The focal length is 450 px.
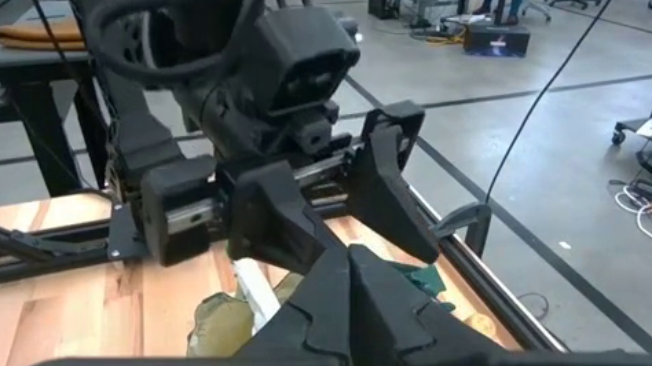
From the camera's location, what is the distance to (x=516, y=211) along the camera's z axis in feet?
7.154

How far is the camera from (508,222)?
210.5 centimetres

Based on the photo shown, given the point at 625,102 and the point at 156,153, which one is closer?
the point at 156,153

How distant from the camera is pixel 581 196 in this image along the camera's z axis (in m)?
2.304

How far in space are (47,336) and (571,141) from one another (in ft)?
9.774

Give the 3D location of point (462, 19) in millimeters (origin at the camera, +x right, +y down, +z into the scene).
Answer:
(1409, -1687, 4689)

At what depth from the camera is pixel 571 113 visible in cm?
315.6

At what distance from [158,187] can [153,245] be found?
0.040m

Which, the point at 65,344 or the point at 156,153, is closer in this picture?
the point at 65,344

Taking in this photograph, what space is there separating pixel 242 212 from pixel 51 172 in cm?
98.5

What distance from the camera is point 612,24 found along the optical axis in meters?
5.233

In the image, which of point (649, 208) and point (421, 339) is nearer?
point (421, 339)

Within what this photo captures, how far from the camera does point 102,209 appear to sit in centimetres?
66.0

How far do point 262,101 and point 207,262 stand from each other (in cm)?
39.3

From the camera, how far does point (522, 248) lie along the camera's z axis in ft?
6.386

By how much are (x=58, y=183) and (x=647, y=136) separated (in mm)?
2822

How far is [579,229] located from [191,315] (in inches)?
80.51

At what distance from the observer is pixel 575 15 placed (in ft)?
17.930

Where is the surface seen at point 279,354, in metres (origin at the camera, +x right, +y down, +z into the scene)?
(-0.006, 0.022, 0.057)

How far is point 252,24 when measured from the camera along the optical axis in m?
0.228

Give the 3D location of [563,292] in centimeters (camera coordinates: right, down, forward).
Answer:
(90.4, 41.8, 173.4)

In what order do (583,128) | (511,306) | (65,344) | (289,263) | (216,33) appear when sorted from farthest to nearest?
(583,128) > (511,306) > (65,344) > (216,33) > (289,263)

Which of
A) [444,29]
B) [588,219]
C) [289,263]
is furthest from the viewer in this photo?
[444,29]
